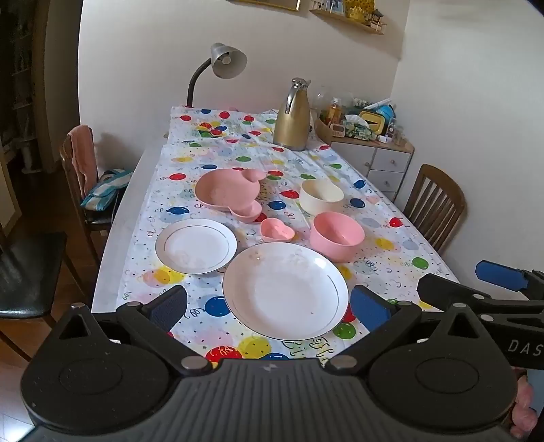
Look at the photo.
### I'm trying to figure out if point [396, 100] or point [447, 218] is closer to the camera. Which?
point [447, 218]

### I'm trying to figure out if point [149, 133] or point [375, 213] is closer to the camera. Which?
point [375, 213]

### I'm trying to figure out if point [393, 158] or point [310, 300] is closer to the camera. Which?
point [310, 300]

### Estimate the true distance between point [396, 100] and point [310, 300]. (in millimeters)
1571 millimeters

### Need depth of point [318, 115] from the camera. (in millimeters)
1254 millimeters

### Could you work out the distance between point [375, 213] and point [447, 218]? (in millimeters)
666 millimeters

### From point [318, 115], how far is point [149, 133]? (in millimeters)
908 millimeters

